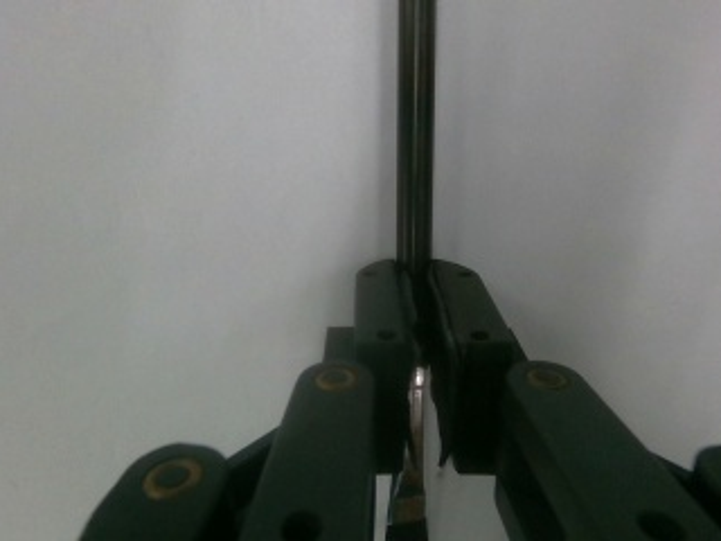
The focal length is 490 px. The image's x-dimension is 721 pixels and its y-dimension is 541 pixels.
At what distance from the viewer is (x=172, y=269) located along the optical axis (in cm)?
10.7

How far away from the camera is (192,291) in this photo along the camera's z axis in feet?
0.35

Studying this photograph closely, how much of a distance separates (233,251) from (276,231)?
0.034ft

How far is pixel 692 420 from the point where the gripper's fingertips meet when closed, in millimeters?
75

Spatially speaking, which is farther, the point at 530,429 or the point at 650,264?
the point at 650,264

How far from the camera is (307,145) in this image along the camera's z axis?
0.10 metres

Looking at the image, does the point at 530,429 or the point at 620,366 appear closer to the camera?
the point at 530,429

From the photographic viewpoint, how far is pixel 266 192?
0.345 feet

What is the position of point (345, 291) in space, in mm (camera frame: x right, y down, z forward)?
(-3, 5, 109)

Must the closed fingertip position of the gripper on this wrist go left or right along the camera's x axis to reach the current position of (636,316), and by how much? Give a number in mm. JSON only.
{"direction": "right", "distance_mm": 52}

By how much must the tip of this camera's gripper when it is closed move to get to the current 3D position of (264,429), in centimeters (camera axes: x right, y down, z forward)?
(-3.4, 2.9, 0.0)

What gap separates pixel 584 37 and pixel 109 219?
0.11 meters

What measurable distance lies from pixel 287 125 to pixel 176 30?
2.9 centimetres

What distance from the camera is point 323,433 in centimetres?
6.0

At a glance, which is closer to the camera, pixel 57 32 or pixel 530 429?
pixel 530 429

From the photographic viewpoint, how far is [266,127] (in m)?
0.10

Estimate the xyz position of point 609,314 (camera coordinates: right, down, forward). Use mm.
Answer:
(57, 10, 111)

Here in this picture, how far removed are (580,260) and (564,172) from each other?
0.066ft

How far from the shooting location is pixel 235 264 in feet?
0.35

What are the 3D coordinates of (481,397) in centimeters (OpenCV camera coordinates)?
(1.8, 1.9, 7.4)

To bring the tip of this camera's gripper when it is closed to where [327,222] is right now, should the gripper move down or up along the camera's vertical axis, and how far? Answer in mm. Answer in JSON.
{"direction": "up", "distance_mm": 18}

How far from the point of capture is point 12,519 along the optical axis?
4.54 inches

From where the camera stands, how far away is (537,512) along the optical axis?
0.209 ft

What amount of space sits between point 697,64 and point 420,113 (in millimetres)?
64

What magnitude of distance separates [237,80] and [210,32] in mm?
11
